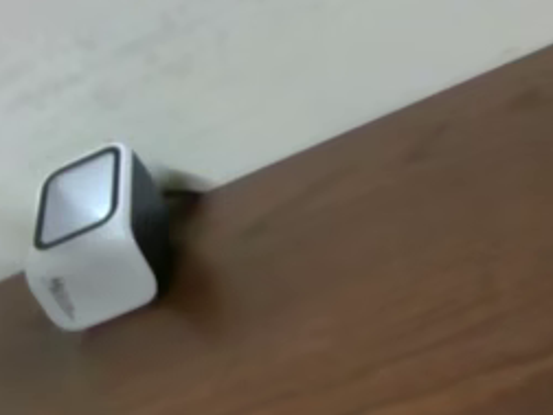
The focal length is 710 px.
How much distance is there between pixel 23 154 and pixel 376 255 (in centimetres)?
36.0

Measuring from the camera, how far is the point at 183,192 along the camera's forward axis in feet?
2.15

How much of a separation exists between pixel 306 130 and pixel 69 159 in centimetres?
20.9

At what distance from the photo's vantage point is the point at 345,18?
563mm

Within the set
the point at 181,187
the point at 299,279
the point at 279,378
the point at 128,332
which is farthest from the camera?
the point at 181,187

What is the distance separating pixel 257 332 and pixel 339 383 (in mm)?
84

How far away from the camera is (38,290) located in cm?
52.6

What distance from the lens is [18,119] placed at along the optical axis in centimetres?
63.5

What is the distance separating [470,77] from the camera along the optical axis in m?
0.58

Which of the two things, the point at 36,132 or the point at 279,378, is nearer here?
the point at 279,378

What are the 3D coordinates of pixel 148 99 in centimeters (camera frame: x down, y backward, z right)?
(-9.0, -61.4, -10.5)

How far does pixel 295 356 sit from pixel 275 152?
265mm

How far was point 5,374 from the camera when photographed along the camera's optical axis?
55.3cm

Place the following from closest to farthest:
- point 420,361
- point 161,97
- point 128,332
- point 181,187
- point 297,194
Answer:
point 420,361, point 128,332, point 297,194, point 161,97, point 181,187

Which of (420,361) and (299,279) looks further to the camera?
(299,279)

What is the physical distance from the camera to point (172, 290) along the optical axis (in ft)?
1.74

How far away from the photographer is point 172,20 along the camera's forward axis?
0.58 metres

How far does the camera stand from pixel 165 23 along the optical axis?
1.900ft

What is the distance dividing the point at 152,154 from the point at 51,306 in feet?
0.55

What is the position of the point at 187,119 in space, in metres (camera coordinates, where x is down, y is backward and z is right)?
(-0.074, -0.621, -0.073)

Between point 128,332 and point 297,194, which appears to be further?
point 297,194

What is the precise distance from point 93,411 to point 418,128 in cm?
30.5

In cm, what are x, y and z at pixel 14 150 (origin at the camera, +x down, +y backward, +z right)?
(-4.9, -65.1, -22.4)
